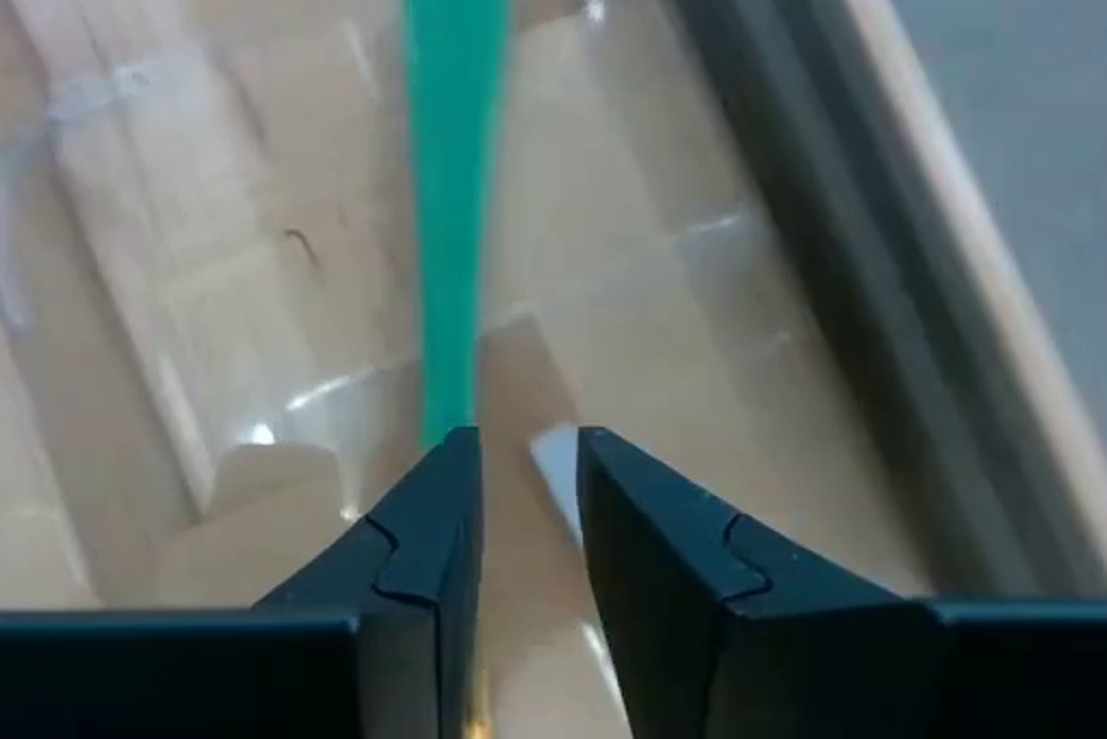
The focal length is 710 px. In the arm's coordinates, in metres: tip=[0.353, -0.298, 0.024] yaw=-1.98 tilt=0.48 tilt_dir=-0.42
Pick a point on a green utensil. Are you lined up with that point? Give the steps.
Green utensil: at (462, 109)
Where the gripper would land: (530, 457)
Gap right in the picture: about -0.013 m
Gap up in the picture: about 0.068 m
Picture right, in the arm's axes = (cos(yaw), sin(yaw)) = (cos(-1.98), sin(-1.98)) = (-0.398, -0.917)
Picture up, in the arm's axes = (-sin(yaw), cos(yaw)) = (0.917, -0.398)
Move = gap right * picture right + gap up * picture up = -0.013 * (-0.398, -0.917) + 0.068 * (0.917, -0.398) = (0.068, -0.015) m
Target = tip + move = (0.353, -0.298) + (0.068, -0.015) = (0.421, -0.313) m
Length of the move = sqrt(0.068^2 + (-0.015)^2) = 0.070 m
Lined up (within 0.02 m)? 0.070 >= 0.02, so no
